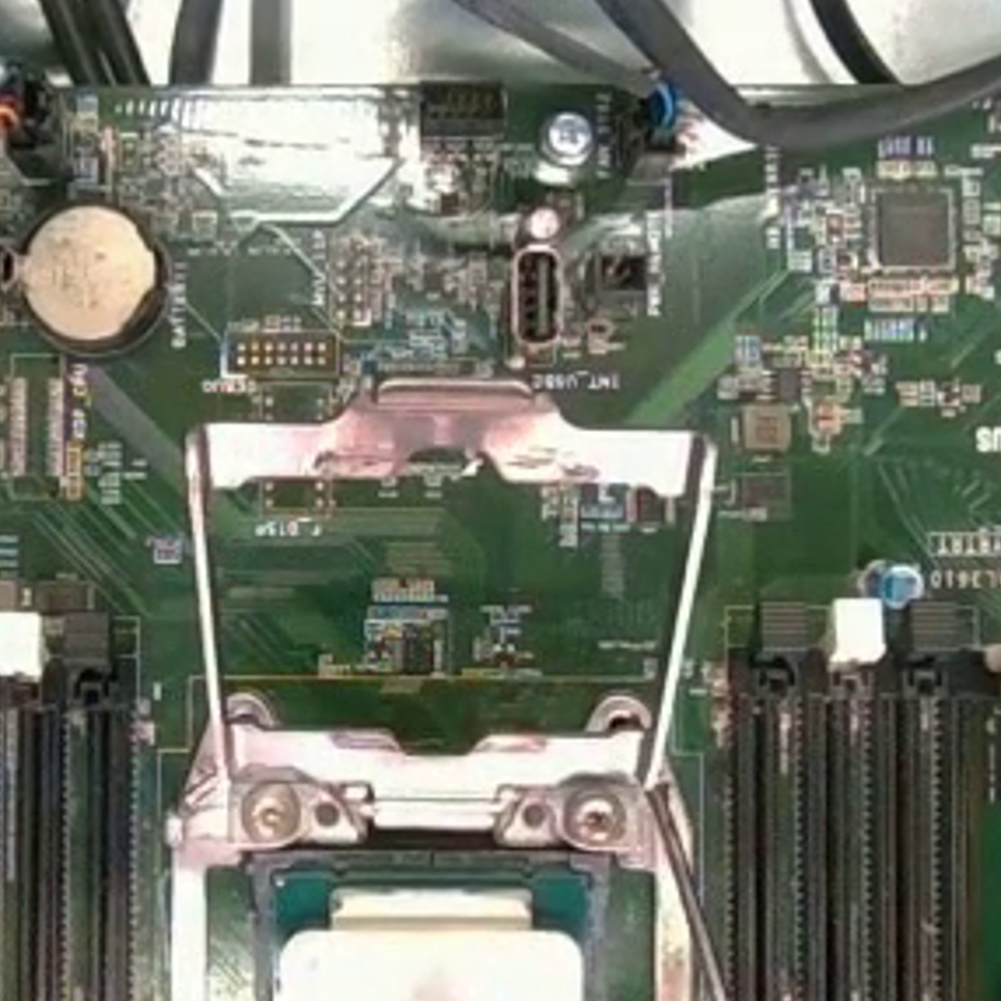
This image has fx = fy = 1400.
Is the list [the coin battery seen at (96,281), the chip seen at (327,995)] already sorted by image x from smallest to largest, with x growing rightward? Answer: yes
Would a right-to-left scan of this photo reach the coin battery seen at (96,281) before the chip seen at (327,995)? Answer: no
